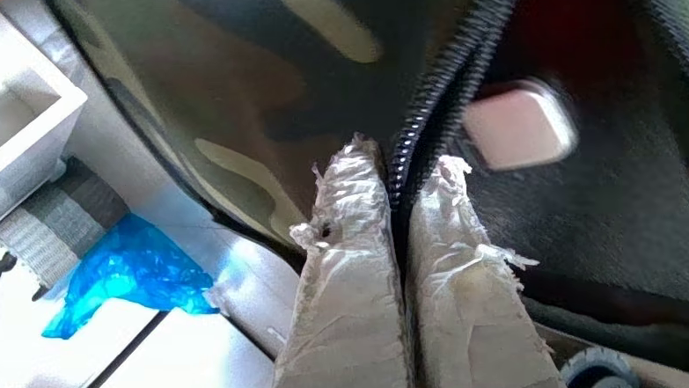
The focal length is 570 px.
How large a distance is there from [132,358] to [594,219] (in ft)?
10.52

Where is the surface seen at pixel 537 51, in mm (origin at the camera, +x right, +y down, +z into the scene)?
(48, -36, 142)

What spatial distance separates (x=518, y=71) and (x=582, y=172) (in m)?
0.04

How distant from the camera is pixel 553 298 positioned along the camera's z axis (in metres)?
0.21

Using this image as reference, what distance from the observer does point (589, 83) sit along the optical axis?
0.14m

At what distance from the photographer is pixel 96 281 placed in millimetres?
2510

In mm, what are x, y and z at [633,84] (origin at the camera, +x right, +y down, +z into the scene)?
(67, -25, 131)

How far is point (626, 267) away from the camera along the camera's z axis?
0.18 meters

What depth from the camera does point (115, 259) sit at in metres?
2.52

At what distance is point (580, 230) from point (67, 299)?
107.45 inches

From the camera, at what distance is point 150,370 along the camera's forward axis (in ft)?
10.06

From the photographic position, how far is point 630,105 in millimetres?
136

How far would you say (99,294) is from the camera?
252.4 centimetres

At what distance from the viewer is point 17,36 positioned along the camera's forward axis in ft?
2.28

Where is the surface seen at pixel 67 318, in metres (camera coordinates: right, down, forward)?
(-1.260, 0.568, 2.554)
